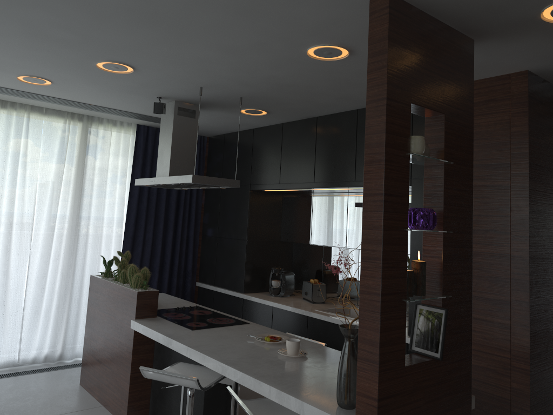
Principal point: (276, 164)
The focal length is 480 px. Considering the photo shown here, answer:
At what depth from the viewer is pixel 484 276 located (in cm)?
298

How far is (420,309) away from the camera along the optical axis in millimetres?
2256

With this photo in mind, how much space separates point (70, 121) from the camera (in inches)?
197

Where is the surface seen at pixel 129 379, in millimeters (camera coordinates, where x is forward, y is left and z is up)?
(3514, 1080, -1577)

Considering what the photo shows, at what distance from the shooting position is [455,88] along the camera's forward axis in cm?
236

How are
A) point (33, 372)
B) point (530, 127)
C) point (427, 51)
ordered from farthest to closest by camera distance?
point (33, 372), point (530, 127), point (427, 51)

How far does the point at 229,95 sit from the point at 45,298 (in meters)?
2.87

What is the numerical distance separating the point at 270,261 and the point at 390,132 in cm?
359

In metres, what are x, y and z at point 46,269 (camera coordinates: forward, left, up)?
(4.77, 2.30, -1.04)

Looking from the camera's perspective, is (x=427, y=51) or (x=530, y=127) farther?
(x=530, y=127)

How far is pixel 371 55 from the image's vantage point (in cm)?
208

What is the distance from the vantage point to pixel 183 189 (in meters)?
5.76

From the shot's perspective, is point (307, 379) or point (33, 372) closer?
point (307, 379)

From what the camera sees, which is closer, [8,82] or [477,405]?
[477,405]

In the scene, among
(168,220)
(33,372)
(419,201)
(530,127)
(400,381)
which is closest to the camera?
(400,381)

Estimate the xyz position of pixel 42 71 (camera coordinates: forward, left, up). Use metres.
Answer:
(3.54, 1.73, 0.69)

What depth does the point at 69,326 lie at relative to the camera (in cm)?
493

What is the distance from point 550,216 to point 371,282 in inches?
68.0

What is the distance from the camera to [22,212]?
4.69m

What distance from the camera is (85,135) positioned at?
510cm

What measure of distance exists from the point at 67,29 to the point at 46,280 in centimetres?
308

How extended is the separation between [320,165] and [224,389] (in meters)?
2.08

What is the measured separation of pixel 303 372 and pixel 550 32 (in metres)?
2.14
